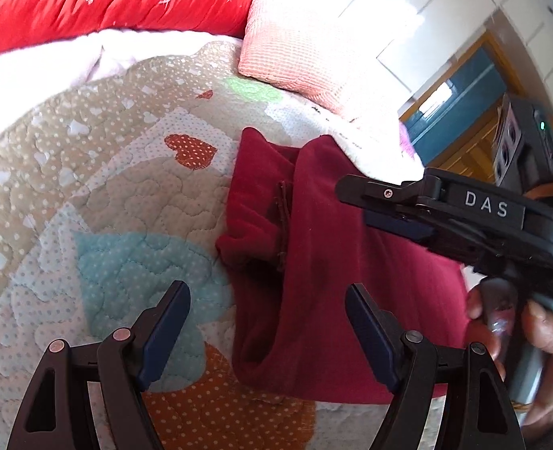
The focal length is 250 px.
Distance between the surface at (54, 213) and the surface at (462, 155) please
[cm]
330.4 centimeters

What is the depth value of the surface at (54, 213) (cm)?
9.4 centimeters

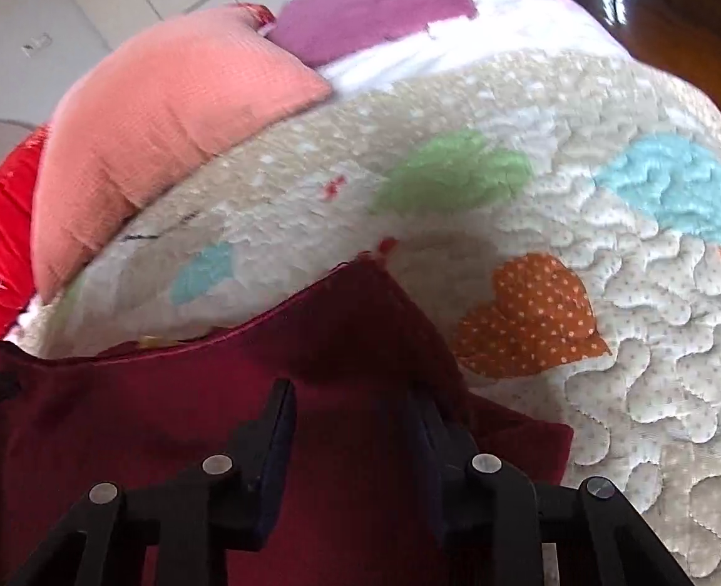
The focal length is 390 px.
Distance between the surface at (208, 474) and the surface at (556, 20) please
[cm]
47.2 centimeters

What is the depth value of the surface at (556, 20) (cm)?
30.1 centimeters

